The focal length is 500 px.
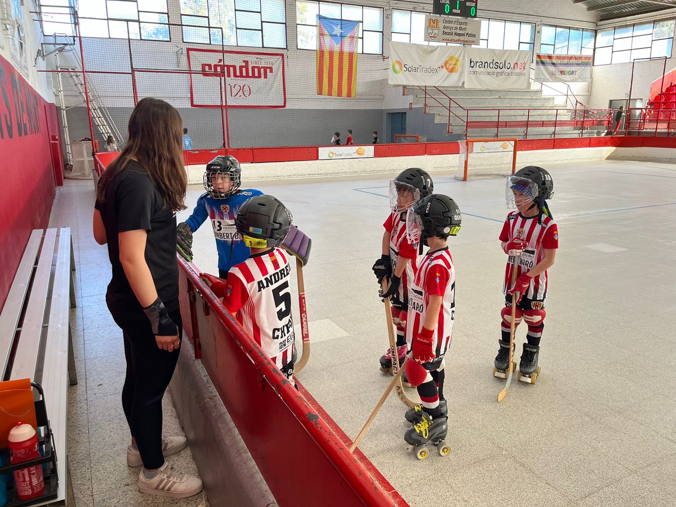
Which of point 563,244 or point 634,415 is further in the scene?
point 563,244

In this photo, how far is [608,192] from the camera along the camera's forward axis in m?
13.4

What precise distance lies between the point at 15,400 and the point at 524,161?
70.2 feet

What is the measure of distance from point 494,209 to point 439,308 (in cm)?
893

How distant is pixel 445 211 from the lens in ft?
9.11

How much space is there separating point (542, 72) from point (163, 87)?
20.4 metres

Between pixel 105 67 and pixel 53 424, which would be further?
pixel 105 67

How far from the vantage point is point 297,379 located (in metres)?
3.83

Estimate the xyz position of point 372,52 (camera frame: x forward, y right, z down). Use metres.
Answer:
(25.91, 1.79, -10.40)

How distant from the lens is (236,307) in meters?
2.39

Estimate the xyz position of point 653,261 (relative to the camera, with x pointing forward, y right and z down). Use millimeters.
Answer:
(7047, 4440, 115)

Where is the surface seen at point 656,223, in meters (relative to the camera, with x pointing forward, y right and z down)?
(9.54, 6.06, -0.56)

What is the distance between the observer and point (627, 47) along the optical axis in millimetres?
30641

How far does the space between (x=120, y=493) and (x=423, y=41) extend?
2799 centimetres

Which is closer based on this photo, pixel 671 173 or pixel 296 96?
pixel 671 173

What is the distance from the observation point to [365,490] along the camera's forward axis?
1145 mm

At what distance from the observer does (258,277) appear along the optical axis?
2.42 metres

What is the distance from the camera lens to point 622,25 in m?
30.6

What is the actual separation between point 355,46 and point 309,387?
897 inches

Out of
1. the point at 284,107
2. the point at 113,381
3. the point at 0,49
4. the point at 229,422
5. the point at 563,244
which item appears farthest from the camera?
the point at 284,107

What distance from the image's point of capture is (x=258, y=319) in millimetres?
2490

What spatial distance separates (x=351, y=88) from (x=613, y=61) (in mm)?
18064

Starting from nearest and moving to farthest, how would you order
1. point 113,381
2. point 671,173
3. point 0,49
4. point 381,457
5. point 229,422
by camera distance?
point 229,422 < point 381,457 < point 113,381 < point 0,49 < point 671,173
